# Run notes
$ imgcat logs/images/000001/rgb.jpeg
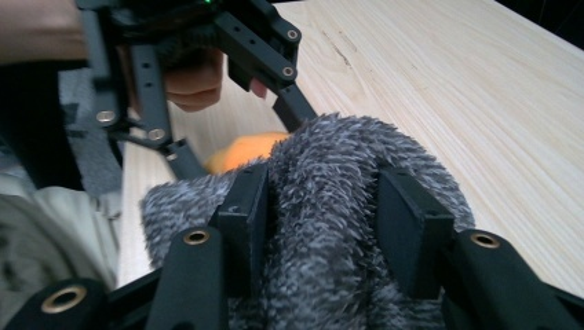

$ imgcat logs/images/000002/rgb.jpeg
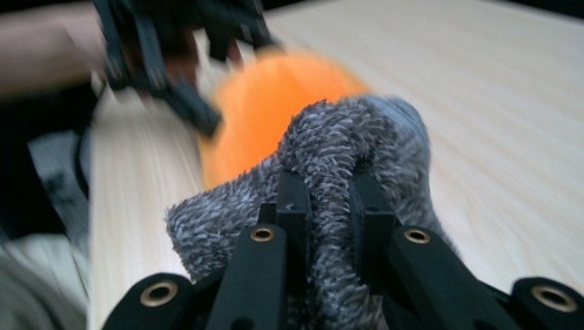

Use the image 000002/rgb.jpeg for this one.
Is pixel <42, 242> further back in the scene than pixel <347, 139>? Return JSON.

{"answer": true}

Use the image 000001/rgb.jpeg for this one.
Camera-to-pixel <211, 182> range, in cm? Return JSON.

{"answer_cm": 9.6}

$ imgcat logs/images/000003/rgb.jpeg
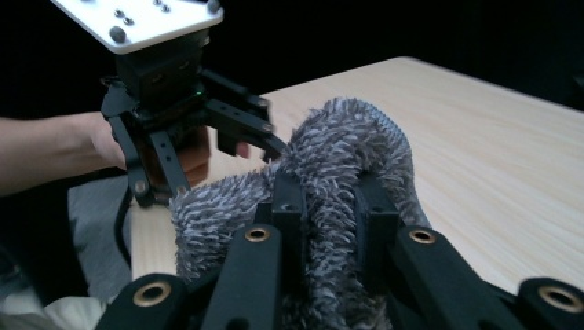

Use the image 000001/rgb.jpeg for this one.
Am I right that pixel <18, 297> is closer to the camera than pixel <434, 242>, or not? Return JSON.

{"answer": false}

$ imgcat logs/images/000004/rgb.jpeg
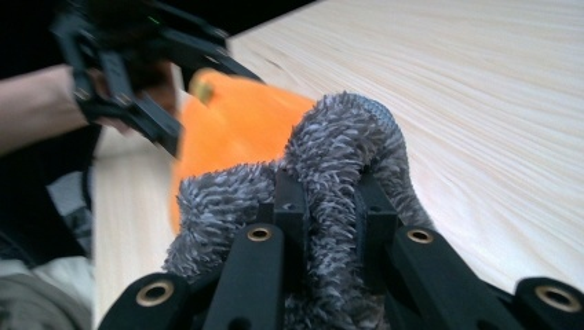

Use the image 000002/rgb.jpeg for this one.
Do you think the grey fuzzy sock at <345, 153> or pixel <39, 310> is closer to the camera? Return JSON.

{"answer": "grey fuzzy sock at <345, 153>"}

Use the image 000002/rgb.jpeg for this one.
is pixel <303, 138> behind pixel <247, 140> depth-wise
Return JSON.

{"answer": false}

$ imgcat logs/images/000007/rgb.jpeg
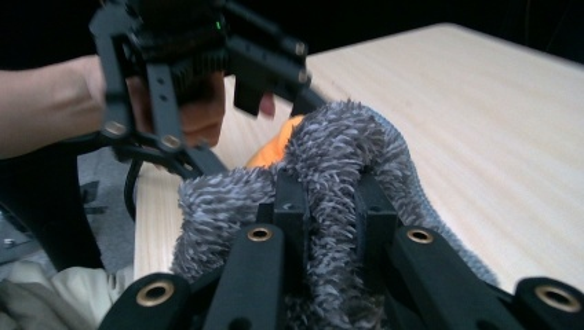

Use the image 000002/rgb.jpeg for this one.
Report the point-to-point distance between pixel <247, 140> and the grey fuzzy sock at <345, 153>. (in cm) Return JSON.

{"answer_cm": 7.5}

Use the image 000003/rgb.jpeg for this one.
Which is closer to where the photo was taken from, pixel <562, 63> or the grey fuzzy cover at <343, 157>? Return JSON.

{"answer": "grey fuzzy cover at <343, 157>"}

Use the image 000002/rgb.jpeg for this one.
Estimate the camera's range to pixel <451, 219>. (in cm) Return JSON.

{"answer_cm": 20.0}

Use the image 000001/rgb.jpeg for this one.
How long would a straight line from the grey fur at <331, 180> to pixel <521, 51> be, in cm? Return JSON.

{"answer_cm": 48.5}

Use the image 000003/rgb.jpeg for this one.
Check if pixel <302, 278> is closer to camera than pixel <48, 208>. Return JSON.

{"answer": true}

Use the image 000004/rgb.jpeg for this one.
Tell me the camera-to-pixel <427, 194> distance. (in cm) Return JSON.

{"answer_cm": 21.1}

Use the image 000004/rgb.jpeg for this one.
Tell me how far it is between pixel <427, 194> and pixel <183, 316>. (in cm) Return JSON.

{"answer_cm": 19.4}

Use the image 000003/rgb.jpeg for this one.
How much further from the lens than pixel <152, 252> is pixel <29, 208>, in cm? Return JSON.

{"answer_cm": 8.4}

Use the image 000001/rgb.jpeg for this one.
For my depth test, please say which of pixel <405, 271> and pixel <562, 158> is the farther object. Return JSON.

{"answer": "pixel <562, 158>"}

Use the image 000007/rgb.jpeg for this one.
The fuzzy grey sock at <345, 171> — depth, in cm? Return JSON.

{"answer_cm": 8.4}

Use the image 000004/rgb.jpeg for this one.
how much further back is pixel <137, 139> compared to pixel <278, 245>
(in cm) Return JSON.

{"answer_cm": 30.0}

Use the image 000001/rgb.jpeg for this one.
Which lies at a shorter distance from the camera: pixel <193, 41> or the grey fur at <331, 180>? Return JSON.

{"answer": "grey fur at <331, 180>"}

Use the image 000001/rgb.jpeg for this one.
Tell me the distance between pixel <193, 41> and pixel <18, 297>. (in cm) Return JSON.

{"answer_cm": 25.5}

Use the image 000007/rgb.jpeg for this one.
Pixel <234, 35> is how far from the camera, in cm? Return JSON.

{"answer_cm": 17.4}

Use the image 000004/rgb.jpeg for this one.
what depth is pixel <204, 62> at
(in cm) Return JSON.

{"answer_cm": 21.0}

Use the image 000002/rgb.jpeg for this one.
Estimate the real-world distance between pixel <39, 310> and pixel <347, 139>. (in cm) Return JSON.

{"answer_cm": 31.8}

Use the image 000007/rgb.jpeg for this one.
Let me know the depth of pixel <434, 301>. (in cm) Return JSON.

{"answer_cm": 4.9}

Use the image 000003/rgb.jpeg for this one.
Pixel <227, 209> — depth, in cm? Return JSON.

{"answer_cm": 8.8}

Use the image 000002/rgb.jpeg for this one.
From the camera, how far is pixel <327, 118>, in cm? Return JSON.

{"answer_cm": 9.2}

